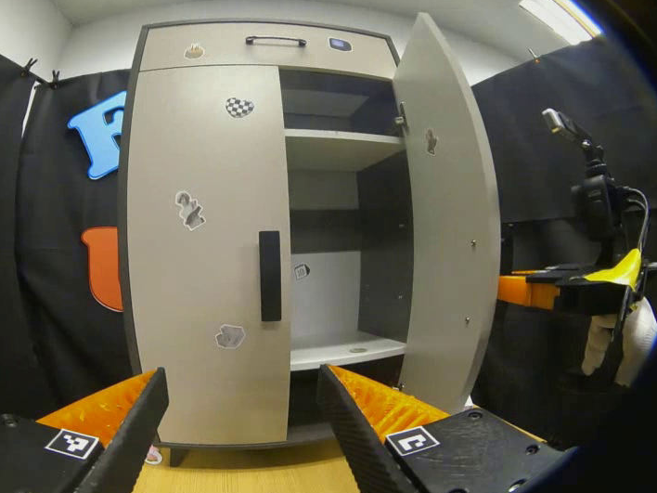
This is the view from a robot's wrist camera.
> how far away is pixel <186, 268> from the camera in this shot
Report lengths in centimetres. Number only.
38.9
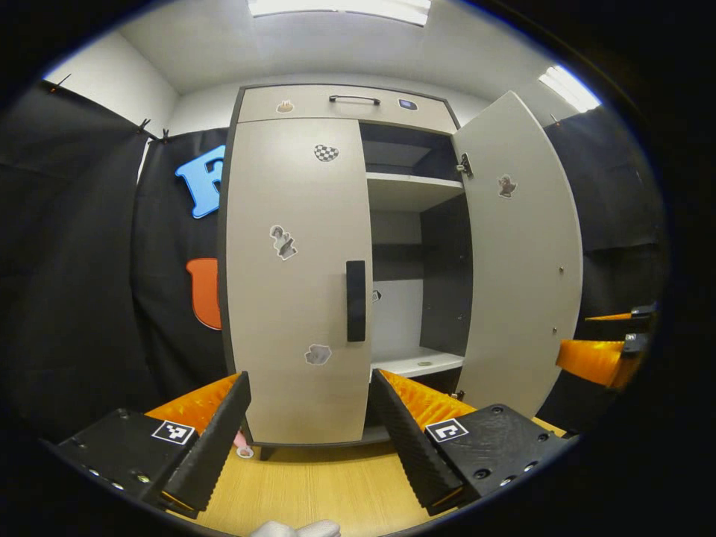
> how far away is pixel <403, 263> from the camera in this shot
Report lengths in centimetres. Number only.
72.8
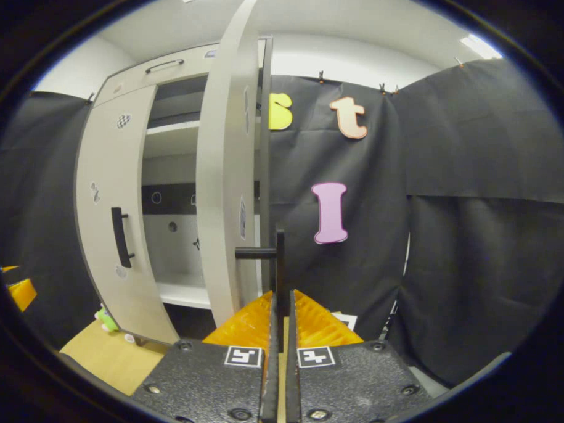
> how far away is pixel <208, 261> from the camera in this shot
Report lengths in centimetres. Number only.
10.4
